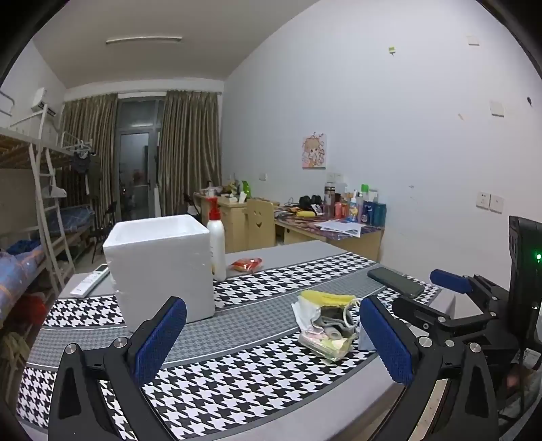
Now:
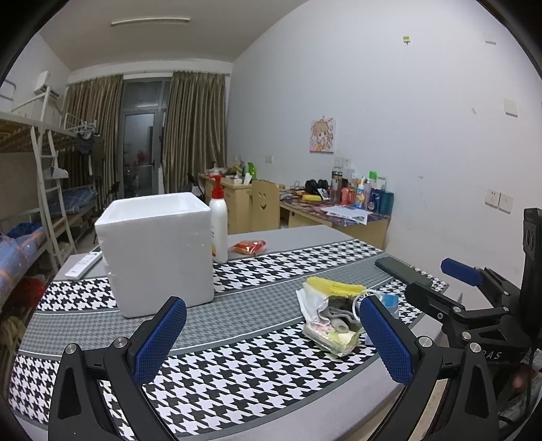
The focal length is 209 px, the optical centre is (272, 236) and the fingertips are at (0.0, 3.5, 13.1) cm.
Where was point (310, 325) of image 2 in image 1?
[305, 333]
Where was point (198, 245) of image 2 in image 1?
[199, 264]
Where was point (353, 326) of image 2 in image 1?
[346, 333]
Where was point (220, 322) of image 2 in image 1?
[222, 334]
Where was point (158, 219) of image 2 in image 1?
[161, 241]
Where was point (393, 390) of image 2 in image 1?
[386, 391]
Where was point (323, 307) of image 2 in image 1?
[316, 316]
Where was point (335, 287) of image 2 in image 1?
[326, 298]
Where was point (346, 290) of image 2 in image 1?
[337, 300]
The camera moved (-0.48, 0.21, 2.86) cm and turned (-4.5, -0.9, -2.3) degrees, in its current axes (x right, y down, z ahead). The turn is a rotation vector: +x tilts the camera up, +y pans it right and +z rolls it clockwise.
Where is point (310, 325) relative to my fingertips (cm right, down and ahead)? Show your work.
In image 1: (305, 333)
Lens distortion: too large to triangulate
Depth ≈ 26.8 cm
Right of the camera ≈ 5.3 cm
Down from the camera ≈ 12.3 cm
From the fingertips = (right, down, depth) - fingertips = (5.3, 12.3, 26.8) - (0.0, 3.5, 13.1) = (5.3, 8.8, 13.7) cm
Would closing now pinch that exact spot? no
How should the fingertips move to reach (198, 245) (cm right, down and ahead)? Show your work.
In image 1: (199, 264)
Lens distortion: small
With the camera's turn undone = (199, 264) rotated by (4.5, 0.9, 2.3) degrees = (202, 244)
Shift in x = 202 - 198 = 4 px, too small to triangulate
Depth ≈ 29.1 cm
Right of the camera ≈ -10.7 cm
Down from the camera ≈ 1.3 cm
From the fingertips = (right, down, depth) - fingertips = (-10.7, 1.3, 29.1) - (0.0, 3.5, 13.1) = (-10.7, -2.2, 16.0) cm
Would closing now pinch that exact spot? no
